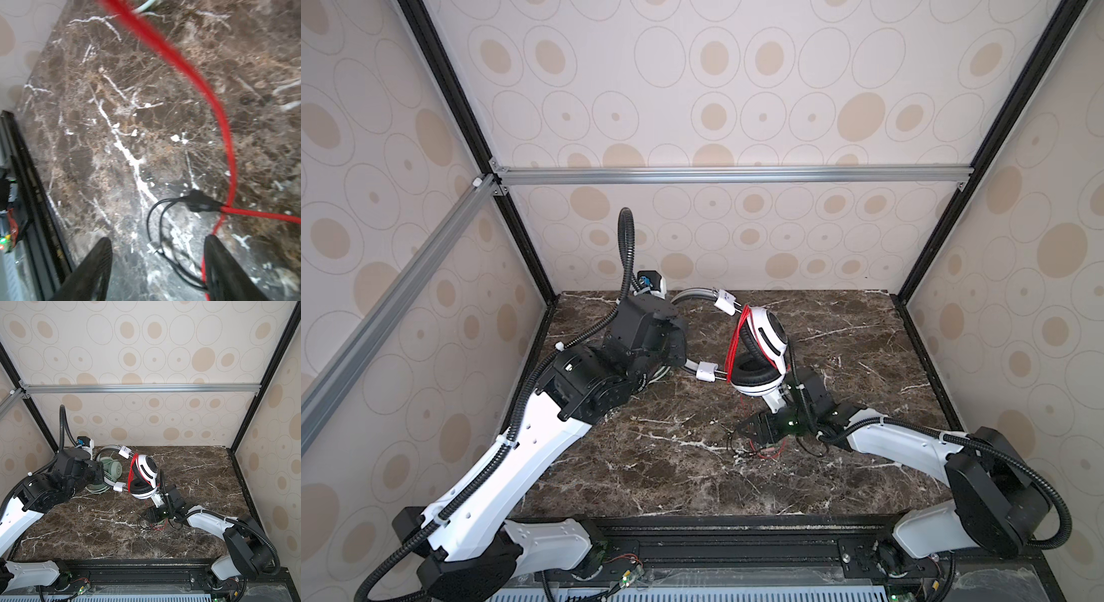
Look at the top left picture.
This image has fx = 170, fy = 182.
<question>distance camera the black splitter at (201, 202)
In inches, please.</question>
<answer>6.6 inches</answer>
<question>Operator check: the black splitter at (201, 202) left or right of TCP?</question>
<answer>Right</answer>
